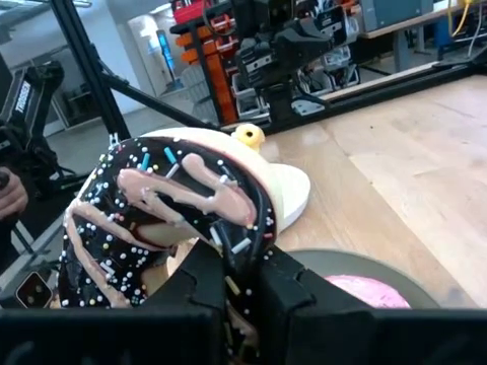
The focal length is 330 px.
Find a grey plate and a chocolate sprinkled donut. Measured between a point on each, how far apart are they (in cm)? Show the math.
Grey plate: pixel (329, 263), depth ≈ 28.7 cm
Chocolate sprinkled donut: pixel (163, 181), depth ≈ 9.2 cm
Difference across the image ≈ 14.3 cm
Depth difference = 28.7 - 9.2 = 19.5 cm
Straight-line distance = √(difference across the image² + depth difference²) = √(14.3² + 19.5²) = 24.2 cm
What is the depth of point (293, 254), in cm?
31.5
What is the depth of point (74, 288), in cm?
10.0
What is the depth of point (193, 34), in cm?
225.0
